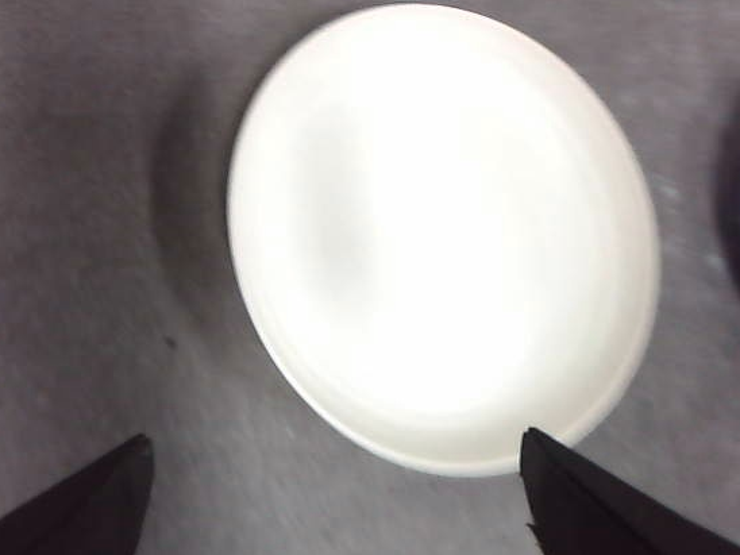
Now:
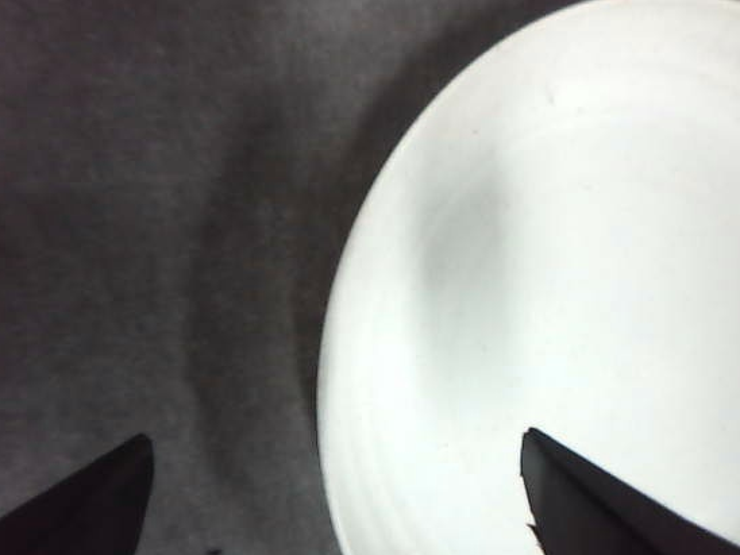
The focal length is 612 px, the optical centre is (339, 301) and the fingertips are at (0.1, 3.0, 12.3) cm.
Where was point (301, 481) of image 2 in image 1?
[226, 300]
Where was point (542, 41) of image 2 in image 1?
[366, 24]
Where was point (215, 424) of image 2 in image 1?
[169, 260]
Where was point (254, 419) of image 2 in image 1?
[194, 259]
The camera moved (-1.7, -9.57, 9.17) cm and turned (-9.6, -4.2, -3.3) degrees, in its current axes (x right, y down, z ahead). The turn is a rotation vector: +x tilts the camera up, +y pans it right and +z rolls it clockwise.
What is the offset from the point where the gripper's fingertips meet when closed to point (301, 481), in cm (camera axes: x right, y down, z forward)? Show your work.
In image 1: (226, 300)
Lens distortion: small
Without the rotation = (226, 300) rotated by (9.6, 4.2, 3.3) degrees = (274, 192)
Parallax in y = 192 - 481 = -289 px
Pixels from centre = 192 - 301 = -109 px
Depth = (focal length × move down - pixels from centre × move ahead) / parallax = (612 × (-9.57) - (-109) × 9.17) / (-289) = (-5856.84 - (-999.53)) / (-289) = -4857.31 / (-289) = 16.8 cm
Right of the camera = (x - centre x) × depth / focal length = (301 - 339) × 16.8 / 612 = -1.0 cm
Down from the camera = (y - centre y) × depth / focal length = (481 - 301) × 16.8 / 612 = 4.9 cm
Offset = (right, down, depth) - fingertips = (-1.0, 4.9, 16.8) - (0.1, 3.0, 12.3) = (-1.1, 1.9, 4.5) cm
Would the fingertips close on that exact spot? no
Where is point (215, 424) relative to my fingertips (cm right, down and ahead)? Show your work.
In image 1: (169, 260)
Lens distortion: small
Without the rotation = (169, 260) rotated by (9.6, 4.2, 3.3) degrees = (218, 148)
Parallax in y = 148 - 424 = -276 px
Pixels from centre = 148 - 301 = -153 px
Depth = (focal length × move down - pixels from centre × move ahead) / parallax = (612 × (-9.57) - (-153) × 9.17) / (-276) = (-5856.84 - (-1403.01)) / (-276) = -4453.83 / (-276) = 16.1 cm
Right of the camera = (x - centre x) × depth / focal length = (215 - 339) × 16.1 / 612 = -3.3 cm
Down from the camera = (y - centre y) × depth / focal length = (424 - 301) × 16.1 / 612 = 3.2 cm
Offset = (right, down, depth) - fingertips = (-3.3, 3.2, 16.1) - (0.1, 3.0, 12.3) = (-3.4, 0.2, 3.8) cm
Would the fingertips close on that exact spot? no
